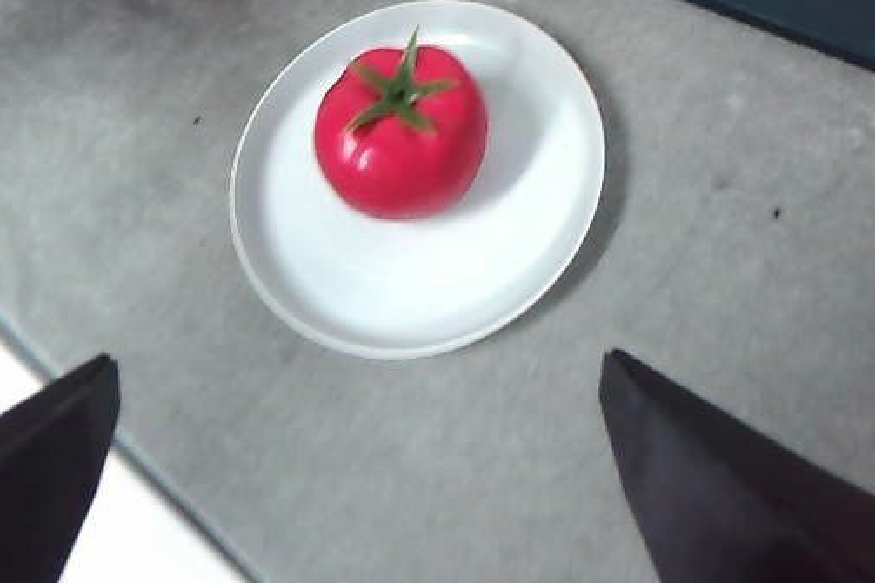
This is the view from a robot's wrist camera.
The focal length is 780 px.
Depth estimate for the tomato, please. Report lengths in cm.
Answer:
Depth: 33.6 centimeters.
I'd like to know the distance between the white plate seen at column 367, row 286 and the tomato seen at column 402, row 122. Report lengths in cm.
Answer:
It comes to 8.7 centimeters.
Width across the tomato, please. Report lengths in cm.
Answer:
7.8 centimeters wide.
The white plate: how wide, in cm?
Answer:
18.3 centimeters
